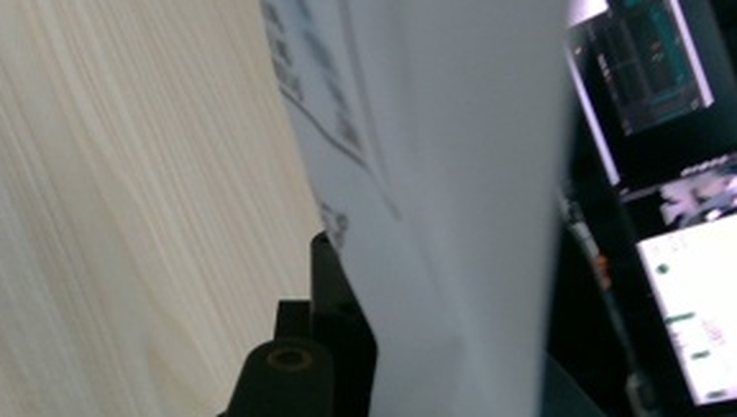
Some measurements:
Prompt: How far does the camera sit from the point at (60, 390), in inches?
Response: Estimated at 6.8 inches.

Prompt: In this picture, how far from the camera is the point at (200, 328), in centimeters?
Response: Close to 24.7 centimeters.

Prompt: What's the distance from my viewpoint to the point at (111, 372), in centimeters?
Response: 19.3 centimeters from the camera.

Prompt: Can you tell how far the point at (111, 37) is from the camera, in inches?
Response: The camera is 10.2 inches from the point at (111, 37).

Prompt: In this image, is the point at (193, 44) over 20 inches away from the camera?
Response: Nope.

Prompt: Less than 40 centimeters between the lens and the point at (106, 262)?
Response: Yep.

